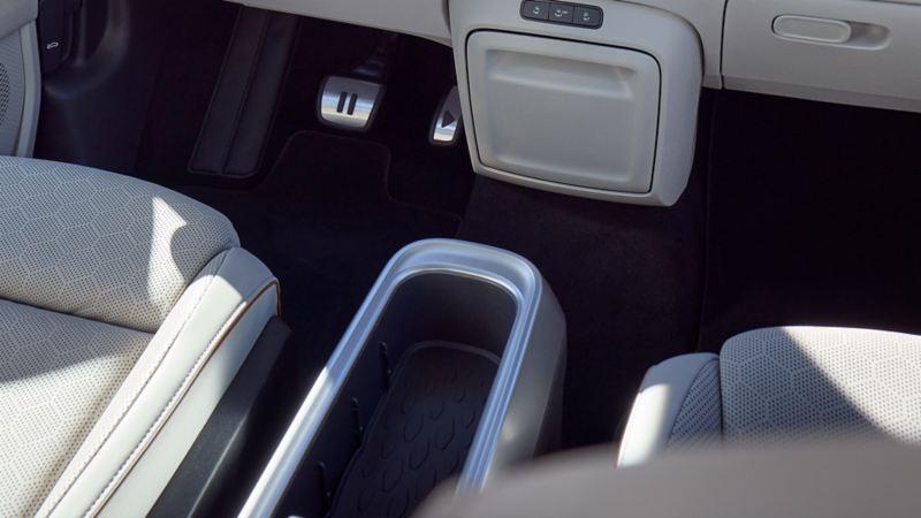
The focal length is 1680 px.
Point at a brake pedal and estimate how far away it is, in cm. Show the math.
Position in the image: (358, 89)
Opposite edges: (330, 124), (398, 35)
Span in the image = sqrt((398 - 330)**2 + (124 - 35)**2) = 112 px
Physical span ~ 14.4 cm
Depth = focal length * physical span / span in the image = 1680 * 14.4 / 112 = 216.0 cm
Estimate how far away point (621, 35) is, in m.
1.639
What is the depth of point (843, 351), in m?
1.348
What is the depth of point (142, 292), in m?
1.510
